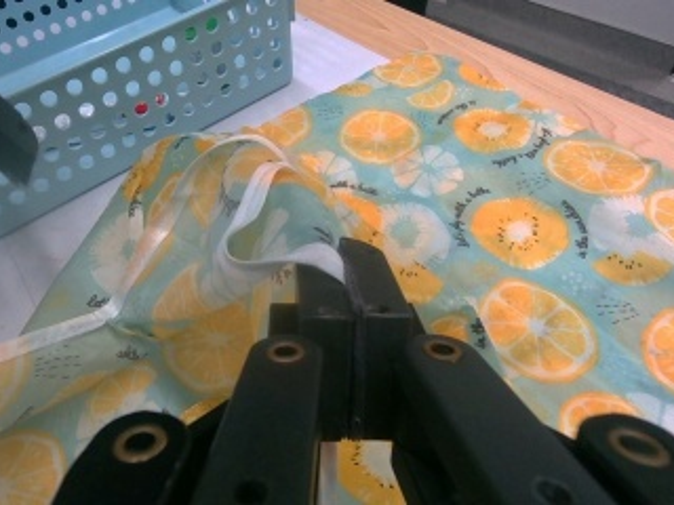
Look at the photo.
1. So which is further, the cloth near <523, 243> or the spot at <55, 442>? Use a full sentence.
Between the cloth near <523, 243> and the spot at <55, 442>, the object deeper in the scene is the cloth near <523, 243>.
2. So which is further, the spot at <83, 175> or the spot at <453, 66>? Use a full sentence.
Between the spot at <83, 175> and the spot at <453, 66>, the object deeper in the scene is the spot at <453, 66>.
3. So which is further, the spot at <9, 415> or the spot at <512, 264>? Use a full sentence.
Between the spot at <9, 415> and the spot at <512, 264>, the object deeper in the scene is the spot at <512, 264>.
